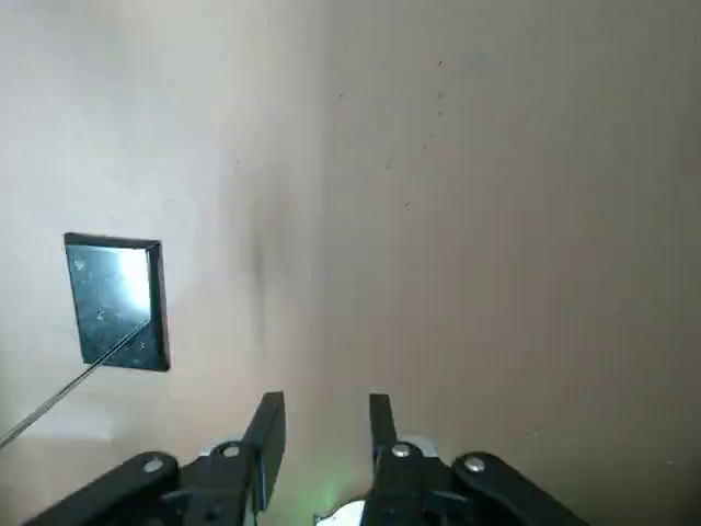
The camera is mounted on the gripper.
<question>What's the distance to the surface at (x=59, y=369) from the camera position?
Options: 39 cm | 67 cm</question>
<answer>67 cm</answer>
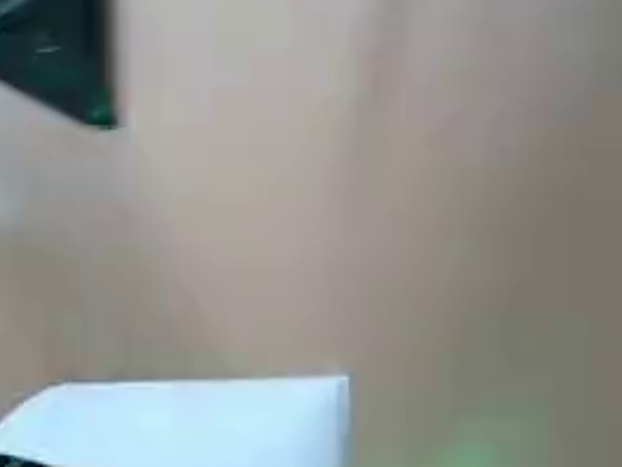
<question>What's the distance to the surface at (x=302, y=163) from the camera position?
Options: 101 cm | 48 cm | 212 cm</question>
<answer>48 cm</answer>
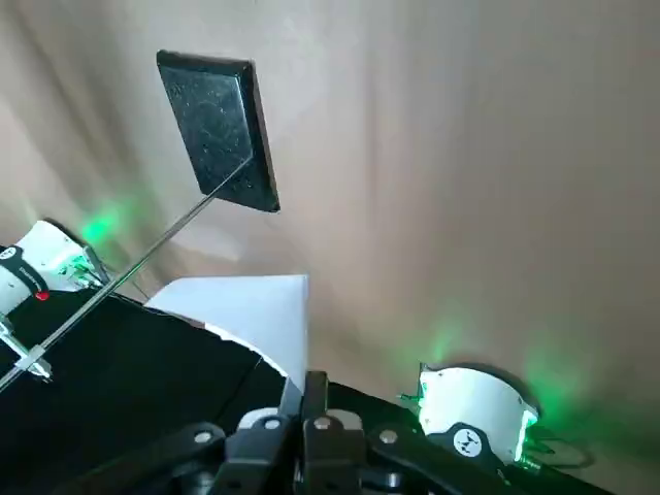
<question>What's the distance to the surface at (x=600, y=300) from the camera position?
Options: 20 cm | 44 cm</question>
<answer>44 cm</answer>
